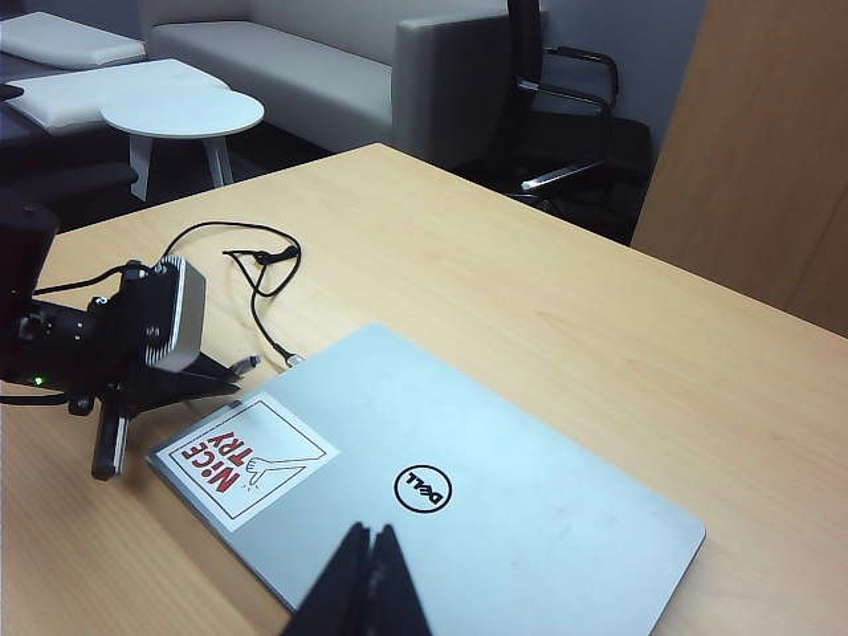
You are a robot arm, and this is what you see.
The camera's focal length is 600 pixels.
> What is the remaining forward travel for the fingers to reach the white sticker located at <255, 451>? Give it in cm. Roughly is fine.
Moving straight along its axis, the tool tip reaches the level of the white sticker located at <255, 451> after 25 centimeters.
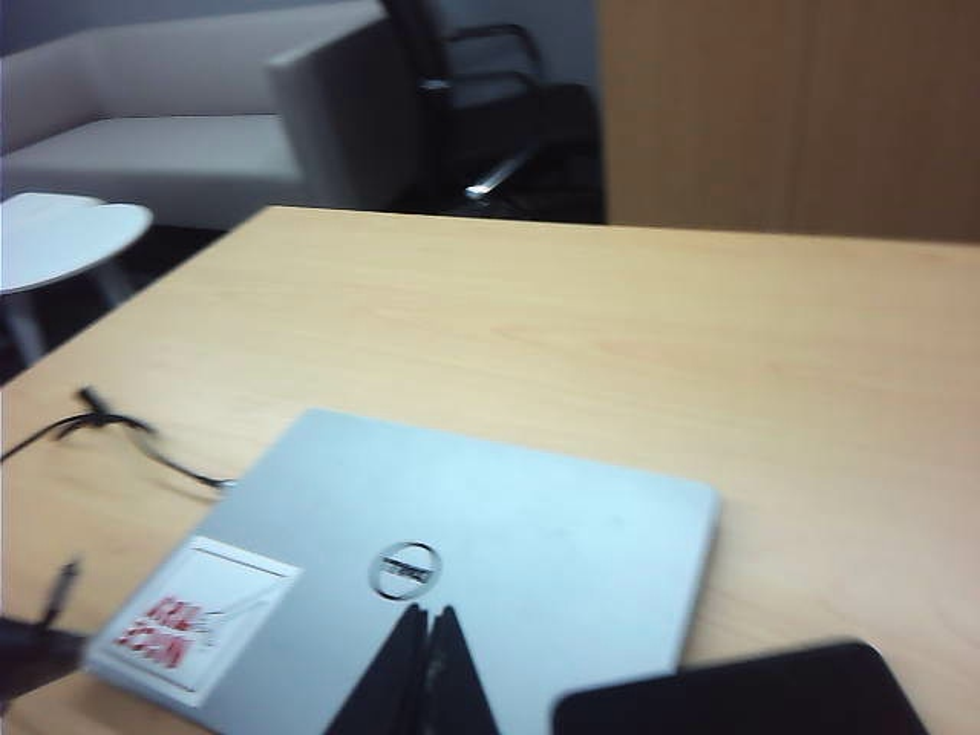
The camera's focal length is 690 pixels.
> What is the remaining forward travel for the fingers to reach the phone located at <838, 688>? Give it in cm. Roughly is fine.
Moving straight along its axis, the tool tip reaches the level of the phone located at <838, 688> after 14 centimeters.
